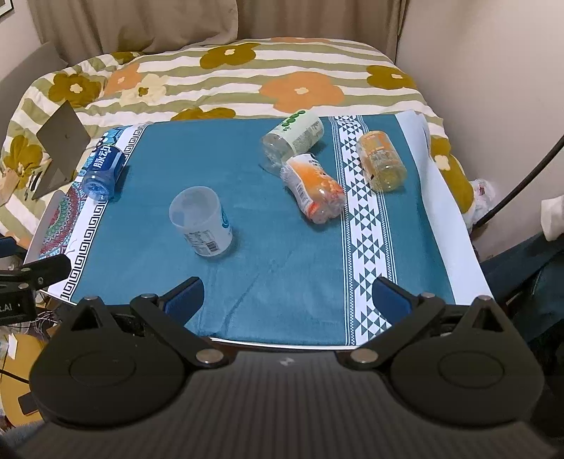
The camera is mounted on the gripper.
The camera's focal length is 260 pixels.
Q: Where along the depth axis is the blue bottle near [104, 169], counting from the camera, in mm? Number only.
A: 361
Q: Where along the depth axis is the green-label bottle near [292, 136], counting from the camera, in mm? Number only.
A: 368
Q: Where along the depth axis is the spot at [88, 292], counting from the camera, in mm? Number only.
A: 303
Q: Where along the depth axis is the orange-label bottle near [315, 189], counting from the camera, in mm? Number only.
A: 322
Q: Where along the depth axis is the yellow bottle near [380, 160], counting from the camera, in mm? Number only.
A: 348
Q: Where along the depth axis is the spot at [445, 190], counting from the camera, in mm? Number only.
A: 319
